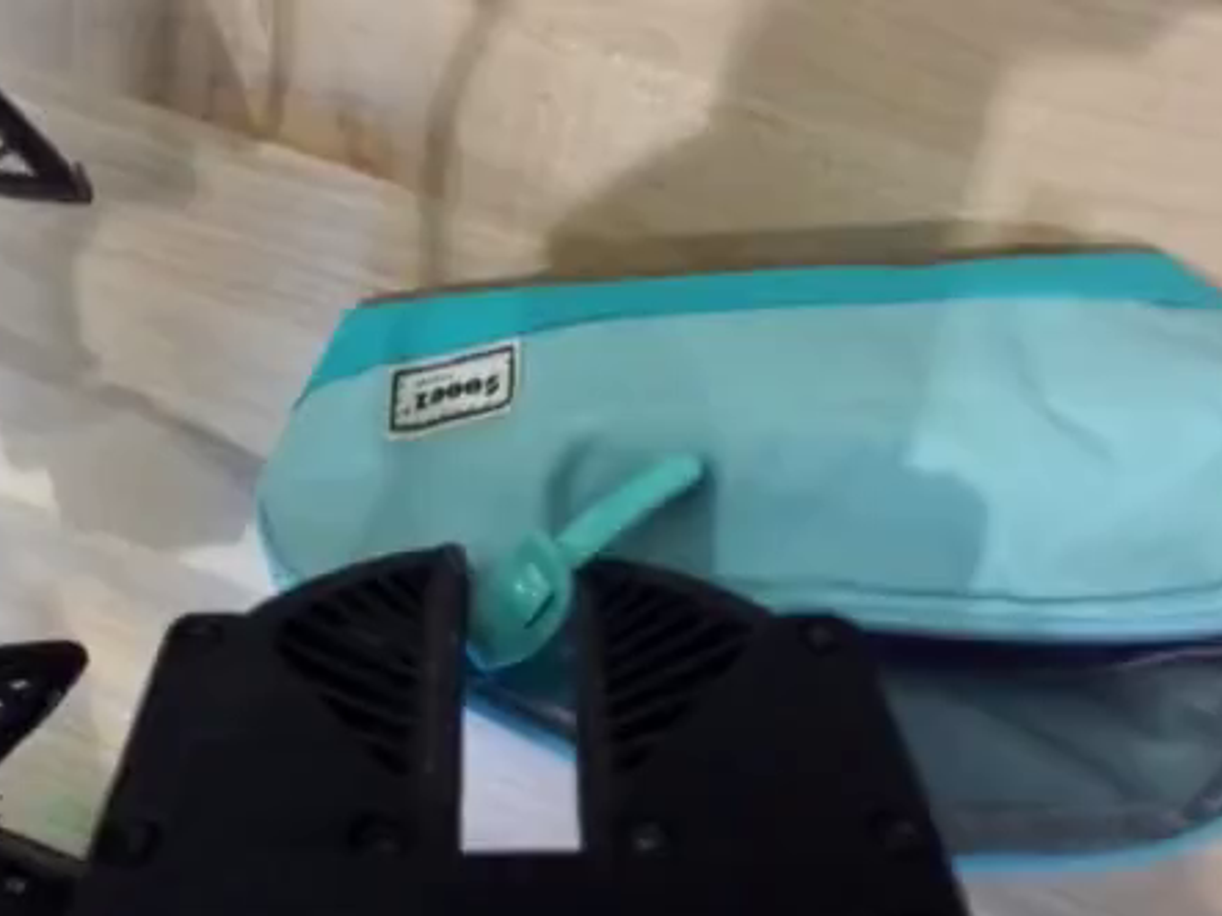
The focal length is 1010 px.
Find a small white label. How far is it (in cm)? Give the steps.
Position in the image: (453, 393)
Endpoints: (389, 405), (518, 374)
Size in the image = √((518 − 389)² + (405 − 374)²) = 133 px
Actual size ≈ 3.2 cm
Depth = focal length × actual size / size in the image = 1010 × 3.2 / 133 = 24.3 cm
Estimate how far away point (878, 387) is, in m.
0.199
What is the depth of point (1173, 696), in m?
0.211
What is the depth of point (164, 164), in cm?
27.4
